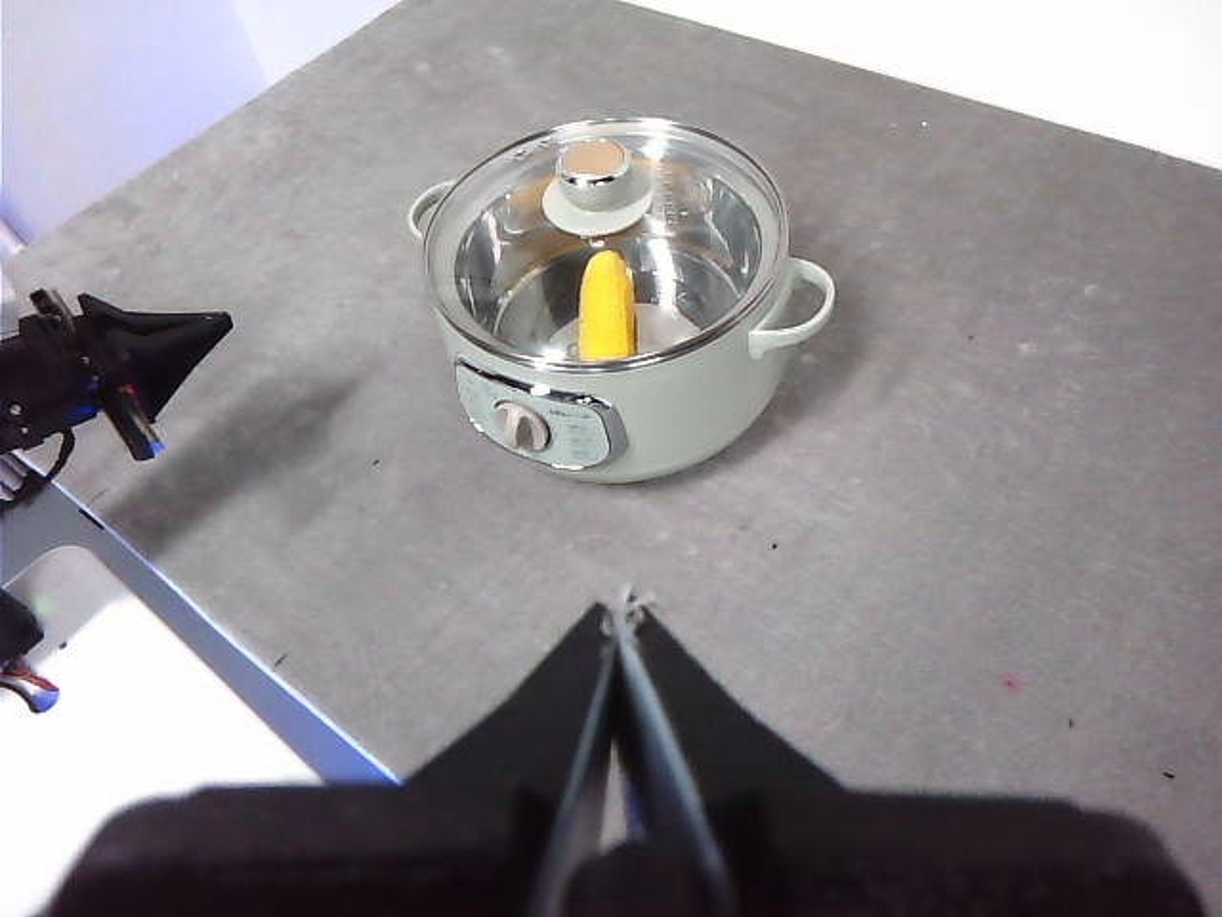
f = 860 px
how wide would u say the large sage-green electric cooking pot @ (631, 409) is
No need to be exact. Probably around 24 cm.
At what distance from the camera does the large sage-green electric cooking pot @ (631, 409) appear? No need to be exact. I'd say 52 cm.
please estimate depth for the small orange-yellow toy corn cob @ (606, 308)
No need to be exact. It's about 60 cm away.
